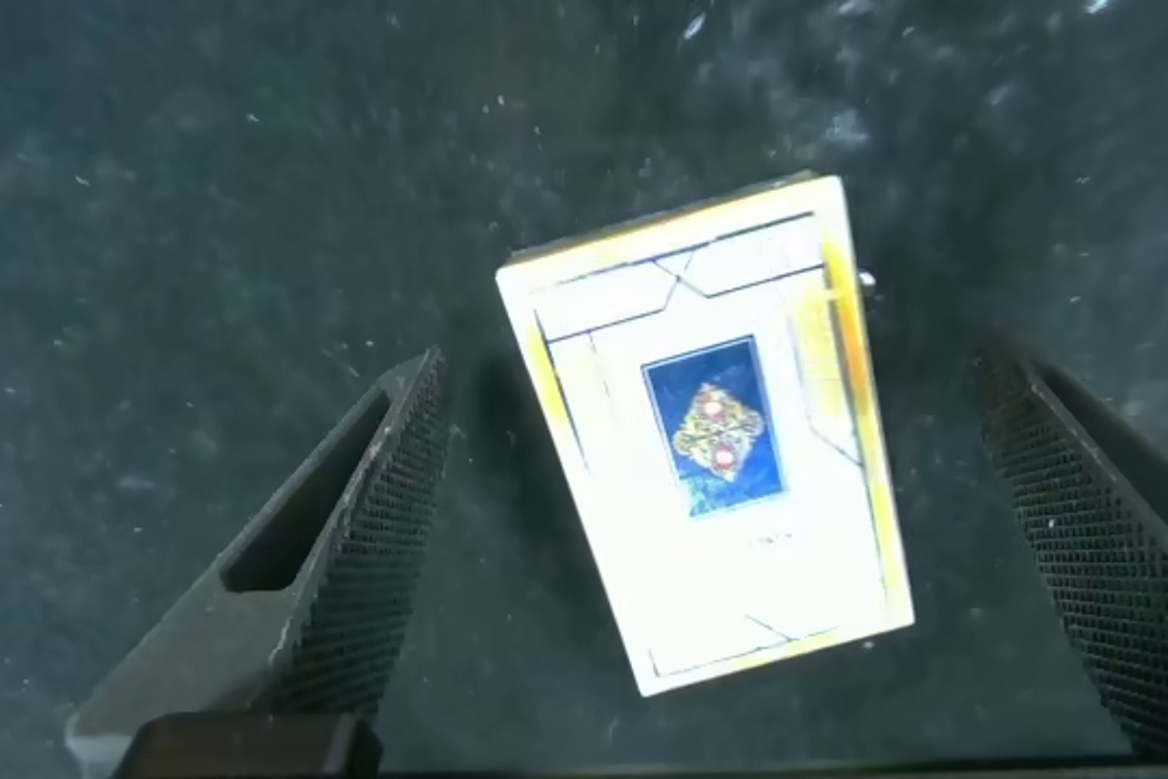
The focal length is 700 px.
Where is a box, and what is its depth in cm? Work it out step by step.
Pixel: (688, 312)
Endpoints: (568, 477), (875, 394)
Apparent size = sqrt((875 - 568)^2 + (477 - 394)^2) = 318 px
Actual size: about 6.1 cm
Distance from the camera = focal length * actual size / apparent size = 700 * 6.1 / 318 = 13.4 cm
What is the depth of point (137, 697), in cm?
6.5
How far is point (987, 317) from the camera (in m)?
0.15
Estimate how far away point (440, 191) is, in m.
0.13
